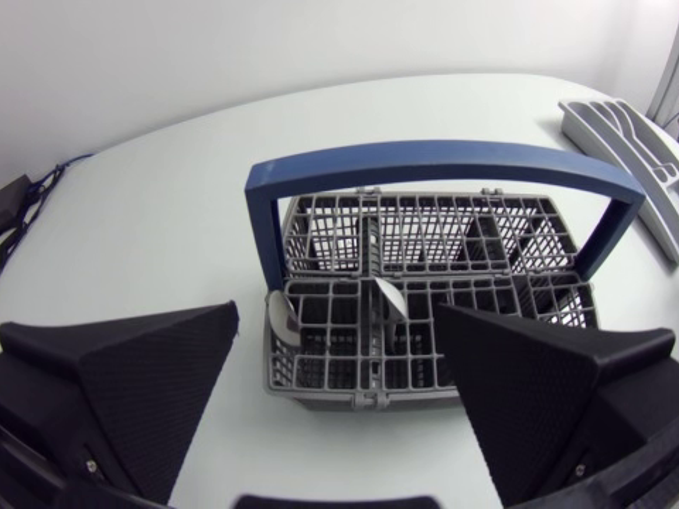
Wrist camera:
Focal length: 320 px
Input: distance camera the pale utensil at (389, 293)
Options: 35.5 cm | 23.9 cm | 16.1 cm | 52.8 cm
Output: 16.1 cm
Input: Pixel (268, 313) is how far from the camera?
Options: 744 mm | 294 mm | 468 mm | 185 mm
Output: 185 mm
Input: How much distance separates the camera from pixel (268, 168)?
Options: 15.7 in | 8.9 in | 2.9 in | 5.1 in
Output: 5.1 in
